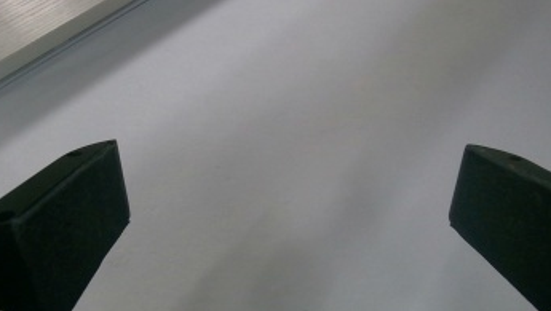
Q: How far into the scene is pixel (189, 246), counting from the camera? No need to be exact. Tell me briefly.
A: Somewhere near 14 centimetres.
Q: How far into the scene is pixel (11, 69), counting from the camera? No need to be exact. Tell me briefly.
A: Somewhere near 19 centimetres.
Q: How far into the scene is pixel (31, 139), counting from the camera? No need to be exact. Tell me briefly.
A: Somewhere near 17 centimetres.
